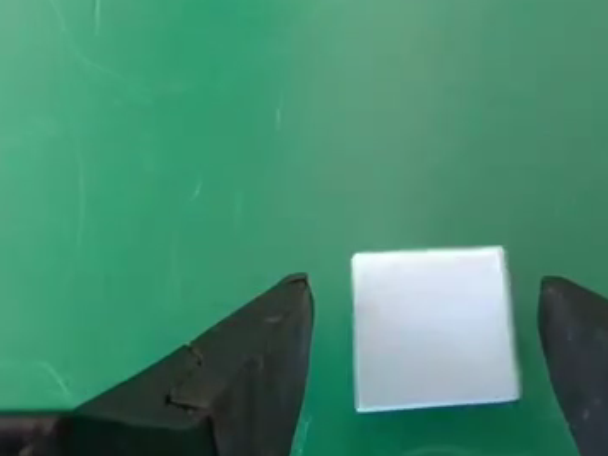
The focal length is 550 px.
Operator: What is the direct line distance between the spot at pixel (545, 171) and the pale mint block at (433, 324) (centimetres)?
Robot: Around 5.1 centimetres, point to point.
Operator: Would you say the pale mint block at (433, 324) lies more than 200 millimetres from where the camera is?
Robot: no
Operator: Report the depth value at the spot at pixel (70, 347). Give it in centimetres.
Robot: Its depth is about 12.2 centimetres.
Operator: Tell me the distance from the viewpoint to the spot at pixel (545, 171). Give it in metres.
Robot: About 0.125 metres.
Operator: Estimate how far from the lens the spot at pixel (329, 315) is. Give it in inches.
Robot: 4.7 inches.
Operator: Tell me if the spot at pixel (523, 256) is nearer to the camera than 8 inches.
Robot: yes
